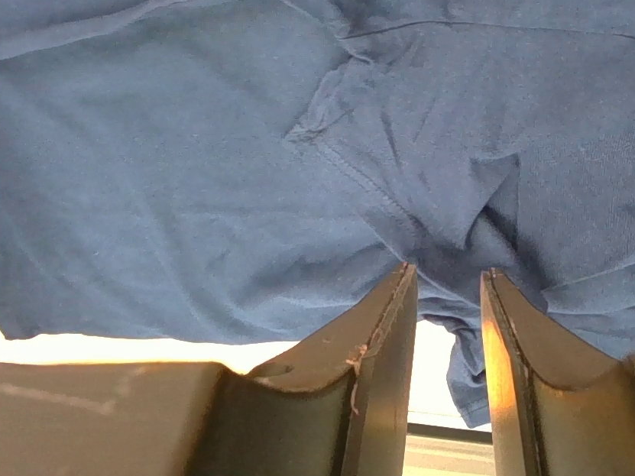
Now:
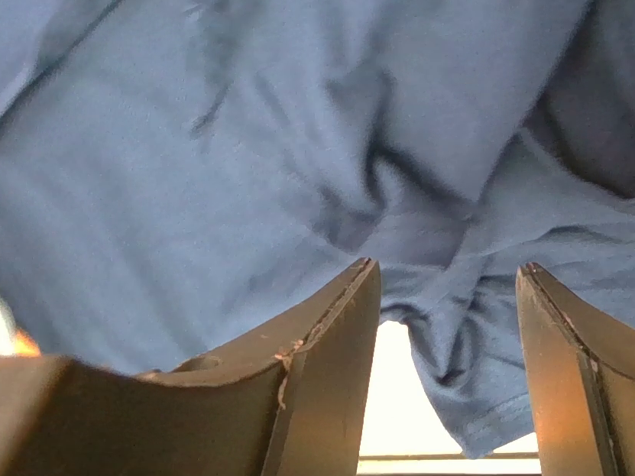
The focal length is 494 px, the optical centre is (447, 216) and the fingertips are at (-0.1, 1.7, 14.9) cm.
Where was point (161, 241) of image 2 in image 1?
[200, 206]
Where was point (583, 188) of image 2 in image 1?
out of view
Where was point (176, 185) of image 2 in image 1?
[246, 167]
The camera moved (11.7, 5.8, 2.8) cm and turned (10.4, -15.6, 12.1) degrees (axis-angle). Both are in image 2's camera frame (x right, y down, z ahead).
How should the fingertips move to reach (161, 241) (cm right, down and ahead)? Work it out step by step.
Same point in image 1: (200, 206)
Lens distortion: small
With the camera's turn undone = (200, 206) rotated by (-10.4, 15.6, -12.1) degrees = (360, 328)
Disparity in x = 360 − 161 = 199 px
Pixels from centre = 360 − 447 = -87 px
Depth = (focal length × move right − pixels from centre × move ahead) ÷ disparity = (494 × 11.7 − (-87) × 2.8) ÷ 199 = (5779.8 − (-243.6)) ÷ 199 = 6023.4 ÷ 199 = 30.3 cm
Right of the camera ≈ -17.7 cm
Down from the camera ≈ 1.5 cm
From the fingertips = (right, down, depth) − fingertips = (-17.7, 1.5, 30.3) − (-0.1, 1.7, 14.9) = (-17.6, -0.2, 15.4) cm
Between the fingers? no
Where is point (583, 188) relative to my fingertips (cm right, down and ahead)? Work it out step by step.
Same point in image 1: out of view, so can't triangulate
Estimated depth ≈ 18.8 cm
Right of the camera = (x − centre x) × depth ÷ focal length = (583 − 447) × 18.8 ÷ 494 = 5.2 cm
Down from the camera = (y − centre y) × depth ÷ focal length = (188 − 216) × 18.8 ÷ 494 = -1.1 cm
From the fingertips = (right, down, depth) − fingertips = (5.2, -1.1, 18.8) − (-0.1, 1.7, 14.9) = (5.3, -2.8, 3.9) cm
Between the fingers? no
